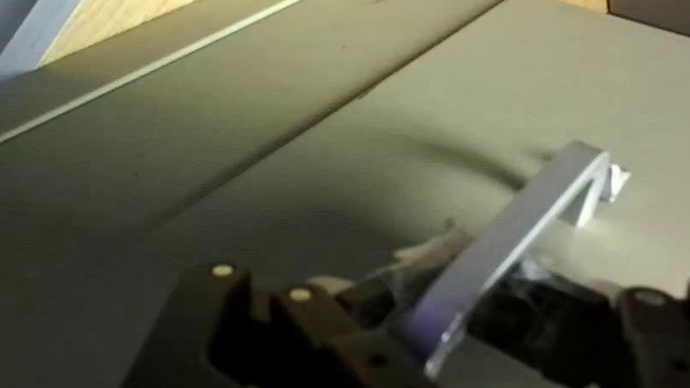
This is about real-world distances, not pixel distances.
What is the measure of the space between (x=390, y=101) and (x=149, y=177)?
3.98 inches

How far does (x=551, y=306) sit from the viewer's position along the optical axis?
0.400 feet

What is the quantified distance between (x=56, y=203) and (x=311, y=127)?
3.85 inches

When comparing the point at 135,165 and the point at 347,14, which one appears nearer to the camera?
the point at 135,165

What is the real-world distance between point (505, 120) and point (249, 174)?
10.1 centimetres

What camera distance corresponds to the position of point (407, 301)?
0.408 ft

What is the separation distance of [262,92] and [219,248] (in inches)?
3.70

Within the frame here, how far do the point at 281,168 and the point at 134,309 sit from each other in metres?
0.07

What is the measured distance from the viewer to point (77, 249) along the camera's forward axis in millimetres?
198

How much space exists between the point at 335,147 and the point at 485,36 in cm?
10.8

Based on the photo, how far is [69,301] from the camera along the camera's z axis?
182mm

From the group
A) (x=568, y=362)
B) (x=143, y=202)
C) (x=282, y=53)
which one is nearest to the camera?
(x=568, y=362)

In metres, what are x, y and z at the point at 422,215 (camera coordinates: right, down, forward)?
(0.026, 0.007, 0.207)

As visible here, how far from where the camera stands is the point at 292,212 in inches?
8.24

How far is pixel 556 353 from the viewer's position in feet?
0.33

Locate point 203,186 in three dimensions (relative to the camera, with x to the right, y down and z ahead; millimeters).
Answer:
(-51, -3, 221)

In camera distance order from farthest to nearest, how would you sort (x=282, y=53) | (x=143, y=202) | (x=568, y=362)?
1. (x=282, y=53)
2. (x=143, y=202)
3. (x=568, y=362)

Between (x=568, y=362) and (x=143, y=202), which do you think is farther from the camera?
(x=143, y=202)

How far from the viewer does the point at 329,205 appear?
212mm

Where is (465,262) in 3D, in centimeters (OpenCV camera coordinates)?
(2.6, 1.5, 13.5)

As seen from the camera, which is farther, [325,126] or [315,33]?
[315,33]

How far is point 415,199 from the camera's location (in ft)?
0.70

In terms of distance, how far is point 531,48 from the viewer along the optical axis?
28.5 centimetres
